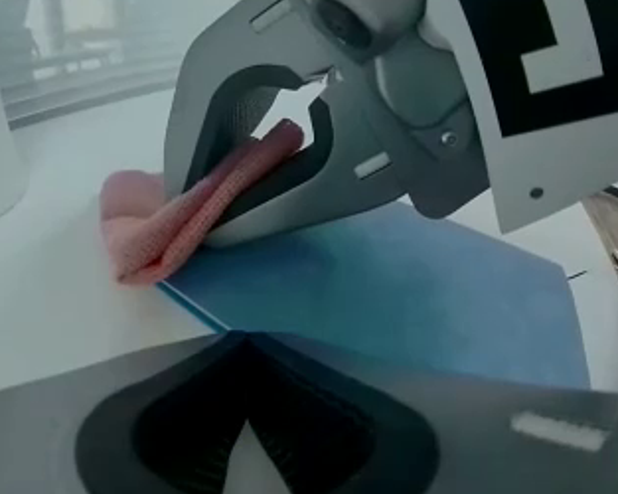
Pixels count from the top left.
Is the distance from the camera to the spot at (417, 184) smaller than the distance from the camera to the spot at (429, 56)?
no
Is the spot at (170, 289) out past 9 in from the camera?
no
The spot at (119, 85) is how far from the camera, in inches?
It's about 13.9 in away.
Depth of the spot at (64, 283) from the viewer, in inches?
Looks like 4.8 in.
